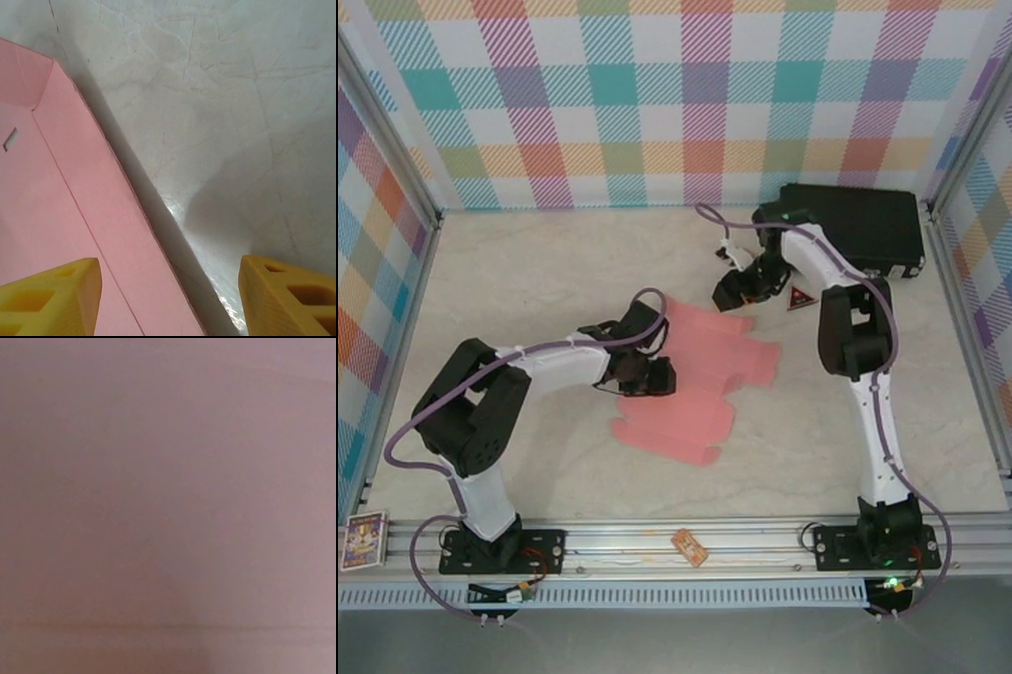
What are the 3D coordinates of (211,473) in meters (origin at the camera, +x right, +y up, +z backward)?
(0.006, 0.005, -0.090)

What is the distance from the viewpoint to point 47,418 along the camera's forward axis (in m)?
0.08

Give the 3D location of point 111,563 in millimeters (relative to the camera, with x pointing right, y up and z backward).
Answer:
(-8, -8, -87)

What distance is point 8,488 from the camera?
0.266ft

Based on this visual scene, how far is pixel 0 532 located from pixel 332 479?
5.1 cm

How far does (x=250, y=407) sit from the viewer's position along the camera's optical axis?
3.56 inches

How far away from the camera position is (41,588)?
0.09 m

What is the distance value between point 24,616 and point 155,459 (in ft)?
0.09

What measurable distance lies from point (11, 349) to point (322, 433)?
0.157 ft

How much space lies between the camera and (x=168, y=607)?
92 mm

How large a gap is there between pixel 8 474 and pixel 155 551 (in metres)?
0.02

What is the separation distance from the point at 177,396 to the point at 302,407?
2.1 cm

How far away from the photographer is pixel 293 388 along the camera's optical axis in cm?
9.2

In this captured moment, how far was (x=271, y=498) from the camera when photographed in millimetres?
94

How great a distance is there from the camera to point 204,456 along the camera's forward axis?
0.292 ft

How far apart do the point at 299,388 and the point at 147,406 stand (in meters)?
0.02

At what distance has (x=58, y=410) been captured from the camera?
8.1 centimetres

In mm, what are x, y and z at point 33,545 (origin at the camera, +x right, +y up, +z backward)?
(-18, -5, -83)
